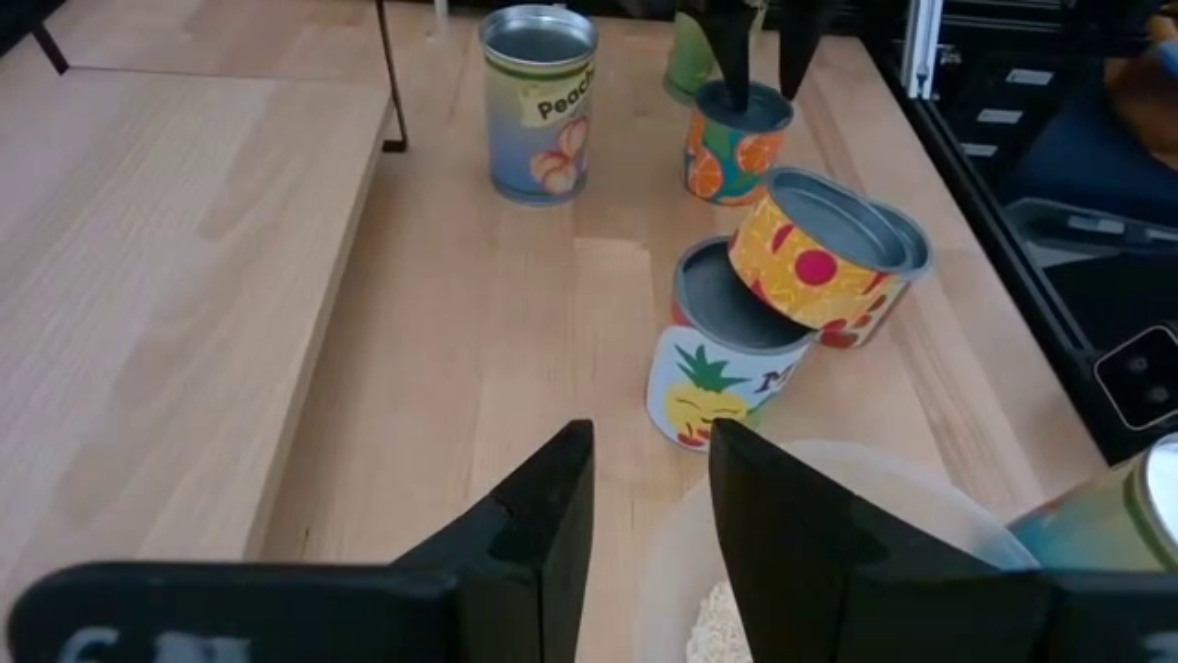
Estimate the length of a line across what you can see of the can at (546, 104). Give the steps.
True size ~ 5.9 cm
Edge pixels: (486, 104), (588, 104)
Size in the image = 588 - 486 = 102 px
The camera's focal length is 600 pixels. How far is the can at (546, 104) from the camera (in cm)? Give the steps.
Depth = focal length * true size / size in the image = 600 * 5.9 / 102 = 34.7 cm
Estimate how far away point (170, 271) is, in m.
0.274
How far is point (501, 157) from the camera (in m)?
0.370
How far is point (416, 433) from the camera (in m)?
0.284
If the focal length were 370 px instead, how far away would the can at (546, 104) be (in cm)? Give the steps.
Depth = focal length * true size / size in the image = 370 * 5.9 / 102 = 21.4 cm
